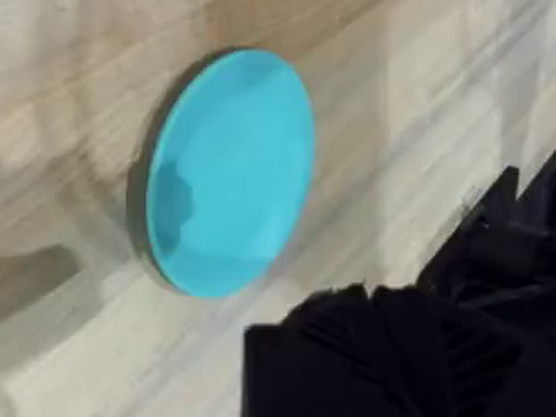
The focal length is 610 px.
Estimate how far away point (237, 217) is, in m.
0.292
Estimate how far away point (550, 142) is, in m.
0.707
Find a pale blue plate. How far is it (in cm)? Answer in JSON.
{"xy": [230, 158], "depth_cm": 27.7}
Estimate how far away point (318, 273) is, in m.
0.386
